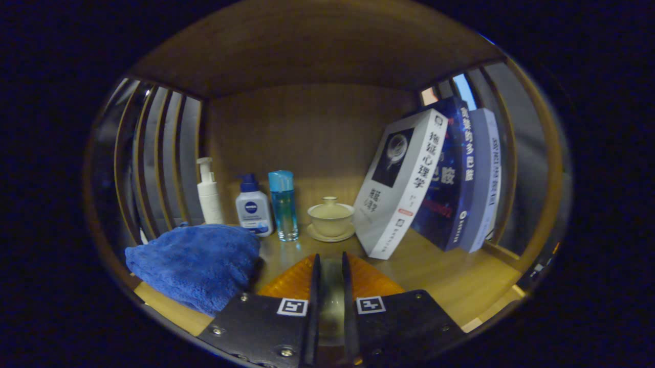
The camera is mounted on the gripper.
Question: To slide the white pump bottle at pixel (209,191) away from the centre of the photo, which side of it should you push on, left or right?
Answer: right

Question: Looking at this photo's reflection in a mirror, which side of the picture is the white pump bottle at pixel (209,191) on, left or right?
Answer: right

